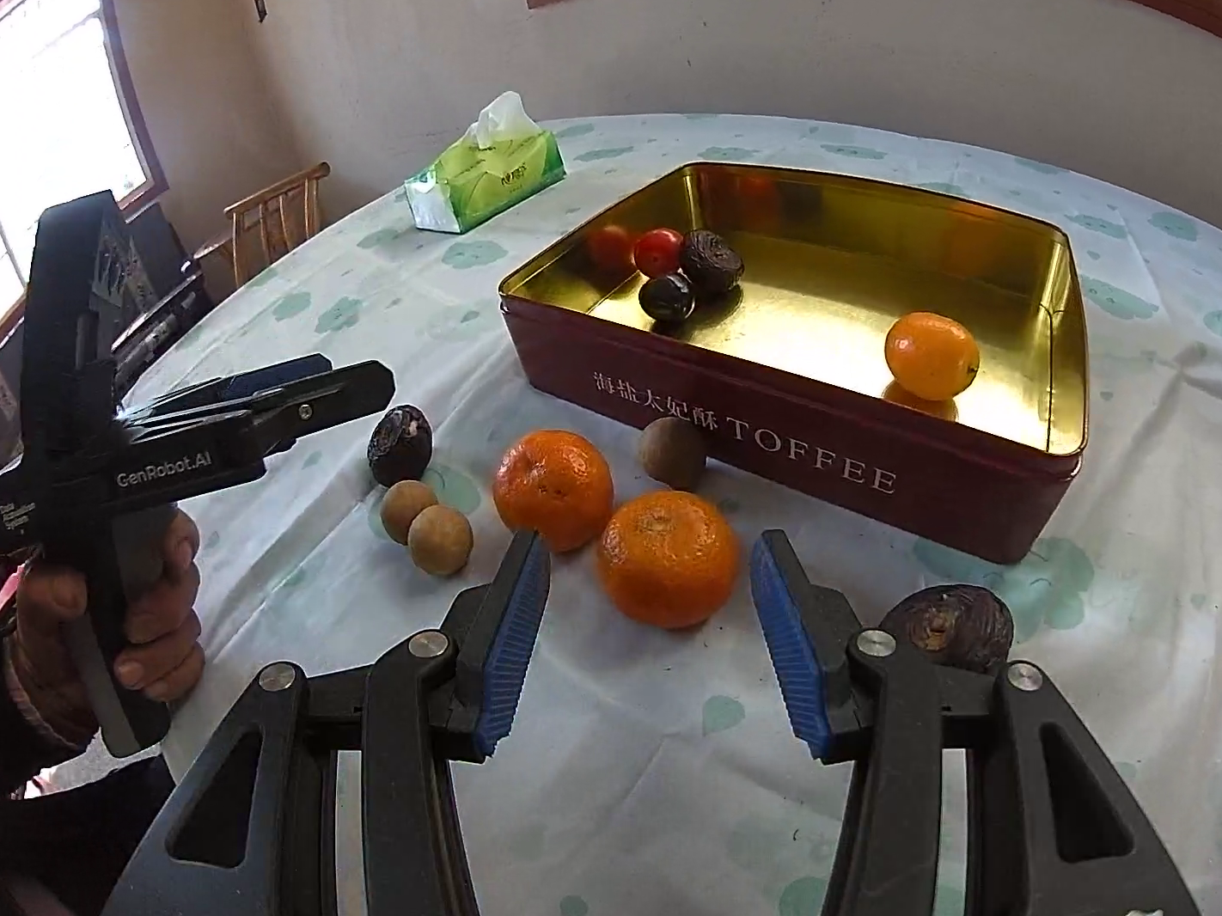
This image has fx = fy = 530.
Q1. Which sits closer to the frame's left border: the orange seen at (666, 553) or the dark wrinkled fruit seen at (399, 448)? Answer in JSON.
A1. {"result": "the dark wrinkled fruit"}

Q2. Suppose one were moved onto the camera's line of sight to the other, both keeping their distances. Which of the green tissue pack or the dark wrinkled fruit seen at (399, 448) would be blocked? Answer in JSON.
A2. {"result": "the green tissue pack"}

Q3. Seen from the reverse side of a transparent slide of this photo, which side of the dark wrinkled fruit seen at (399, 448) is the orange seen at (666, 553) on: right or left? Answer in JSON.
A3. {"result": "left"}

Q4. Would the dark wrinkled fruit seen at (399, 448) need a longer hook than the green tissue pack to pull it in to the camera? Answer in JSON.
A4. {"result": "no"}

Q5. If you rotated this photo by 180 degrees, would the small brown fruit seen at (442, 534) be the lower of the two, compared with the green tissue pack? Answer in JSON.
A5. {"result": "no"}

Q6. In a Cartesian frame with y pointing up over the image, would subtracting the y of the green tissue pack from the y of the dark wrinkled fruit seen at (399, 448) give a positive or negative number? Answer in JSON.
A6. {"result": "negative"}

